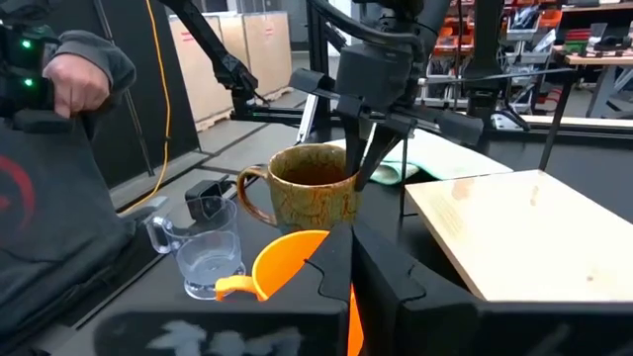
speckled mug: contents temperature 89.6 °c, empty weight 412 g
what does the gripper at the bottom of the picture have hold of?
it looks to be gripping an orange cup by its rim.

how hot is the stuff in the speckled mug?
it's listed at 89.6 °c.

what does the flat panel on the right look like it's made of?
light-coloured wood

After a 0.08 metres push forward along its pointing axis, is the end effector still shy of the mug at pixel (312, 199)? (yes/no)
yes

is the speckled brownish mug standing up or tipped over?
standing upright

